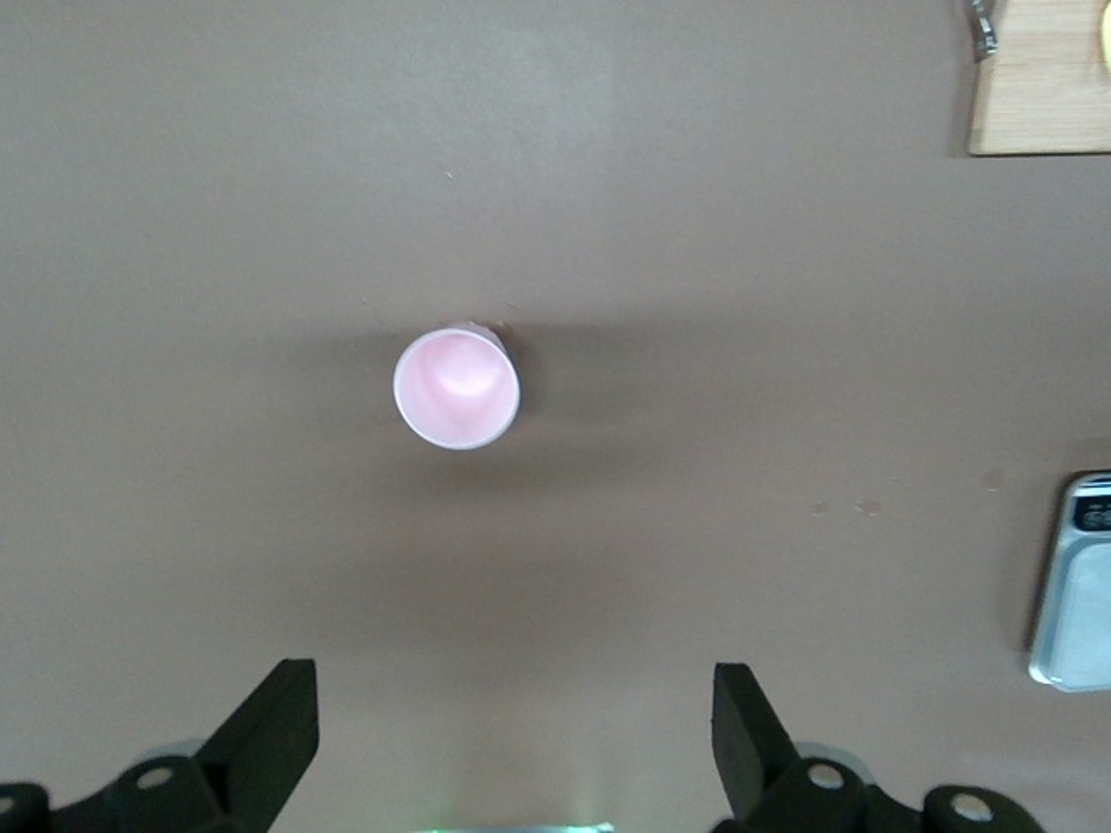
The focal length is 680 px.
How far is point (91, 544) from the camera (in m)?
0.522
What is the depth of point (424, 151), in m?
0.449
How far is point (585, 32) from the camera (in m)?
0.432
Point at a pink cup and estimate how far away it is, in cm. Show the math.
Location: (457, 389)
Endpoints: (400, 407), (514, 370)
Apparent size = √((514 − 400)² + (407 − 370)²) = 120 px
Physical size ≈ 8.3 cm
Distance from the camera = focal length × physical size ÷ apparent size = 680 × 8.3 ÷ 120 = 47.0 cm
